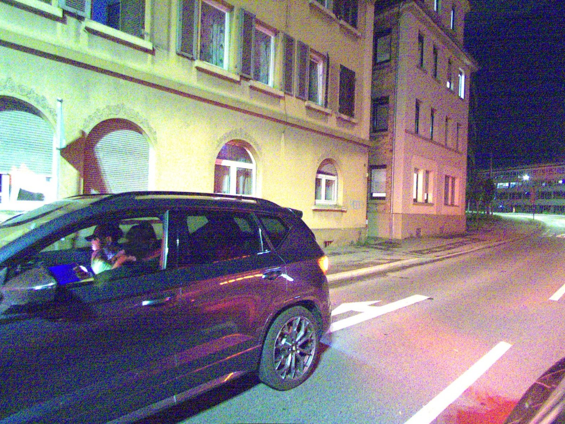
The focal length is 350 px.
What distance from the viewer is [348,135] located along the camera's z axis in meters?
12.4

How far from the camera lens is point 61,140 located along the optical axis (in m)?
5.50

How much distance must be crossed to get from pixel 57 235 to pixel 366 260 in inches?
329

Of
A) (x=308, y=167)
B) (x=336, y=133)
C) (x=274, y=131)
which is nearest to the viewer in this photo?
(x=274, y=131)

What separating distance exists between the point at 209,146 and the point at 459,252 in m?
9.48

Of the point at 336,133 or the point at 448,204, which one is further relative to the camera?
the point at 448,204

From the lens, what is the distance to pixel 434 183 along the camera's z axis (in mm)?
18642

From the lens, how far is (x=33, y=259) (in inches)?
115

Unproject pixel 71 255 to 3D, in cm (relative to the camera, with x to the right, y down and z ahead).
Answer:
(-195, 39, 315)

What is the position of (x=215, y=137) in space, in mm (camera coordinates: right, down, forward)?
(-1631, -1736, 8437)

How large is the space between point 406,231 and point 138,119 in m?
12.7

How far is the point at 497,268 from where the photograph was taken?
9.39 metres

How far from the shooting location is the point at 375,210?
1686 cm

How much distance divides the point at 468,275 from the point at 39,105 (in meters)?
9.30

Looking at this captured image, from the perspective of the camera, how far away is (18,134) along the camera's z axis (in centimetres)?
570

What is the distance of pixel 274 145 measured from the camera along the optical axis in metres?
9.92

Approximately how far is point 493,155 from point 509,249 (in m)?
50.5

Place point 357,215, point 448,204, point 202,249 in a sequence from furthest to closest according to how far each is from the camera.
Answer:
point 448,204 → point 357,215 → point 202,249

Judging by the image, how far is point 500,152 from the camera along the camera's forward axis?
2234 inches

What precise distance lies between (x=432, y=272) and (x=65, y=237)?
27.4 feet

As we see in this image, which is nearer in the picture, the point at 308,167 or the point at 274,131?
the point at 274,131

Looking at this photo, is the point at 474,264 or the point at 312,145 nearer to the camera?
the point at 474,264

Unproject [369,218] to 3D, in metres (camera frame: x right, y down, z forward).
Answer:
(3.98, 0.29, 16.36)
